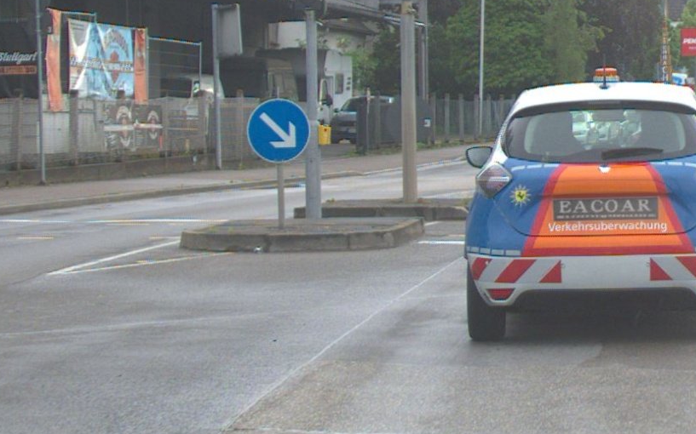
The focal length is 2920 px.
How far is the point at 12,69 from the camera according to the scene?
50.8 m

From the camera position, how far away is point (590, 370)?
50.3ft

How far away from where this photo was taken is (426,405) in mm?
13962

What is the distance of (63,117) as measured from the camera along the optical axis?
1997 inches

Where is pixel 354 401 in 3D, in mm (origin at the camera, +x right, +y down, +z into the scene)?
(32, 868, 13886)

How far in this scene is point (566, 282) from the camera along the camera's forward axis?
16523mm

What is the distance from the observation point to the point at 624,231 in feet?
54.2

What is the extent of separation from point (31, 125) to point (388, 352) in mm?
34972

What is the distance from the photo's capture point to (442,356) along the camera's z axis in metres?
16.4

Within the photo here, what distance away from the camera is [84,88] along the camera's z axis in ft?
170

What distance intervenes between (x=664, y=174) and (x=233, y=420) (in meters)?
4.35

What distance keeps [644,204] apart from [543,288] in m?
0.74

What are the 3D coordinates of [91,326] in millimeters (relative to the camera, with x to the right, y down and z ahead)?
(-1575, 669, 18100)

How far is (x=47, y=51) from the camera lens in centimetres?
5068

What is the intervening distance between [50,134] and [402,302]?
26.8 meters

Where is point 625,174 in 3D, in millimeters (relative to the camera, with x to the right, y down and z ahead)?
(1578, -239, 16549)
